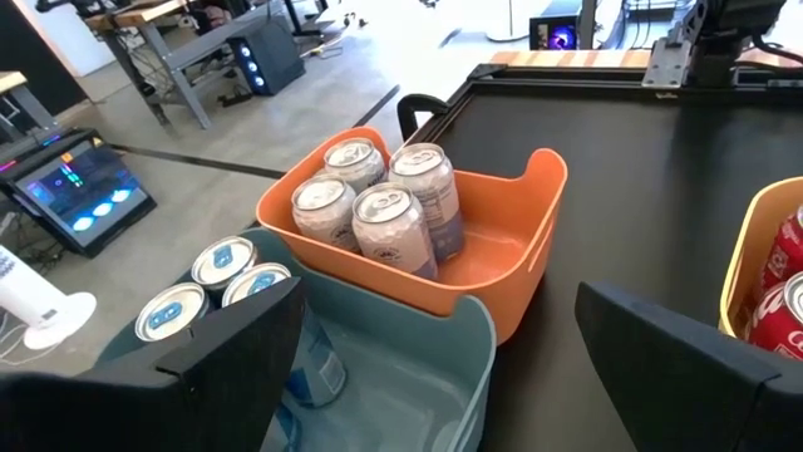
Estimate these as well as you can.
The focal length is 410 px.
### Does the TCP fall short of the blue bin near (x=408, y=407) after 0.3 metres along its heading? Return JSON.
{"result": false}

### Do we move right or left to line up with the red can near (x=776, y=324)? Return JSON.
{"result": "right"}

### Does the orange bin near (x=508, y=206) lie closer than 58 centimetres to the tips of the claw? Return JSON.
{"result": true}

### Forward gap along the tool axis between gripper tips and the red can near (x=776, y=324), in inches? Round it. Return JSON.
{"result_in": 4}

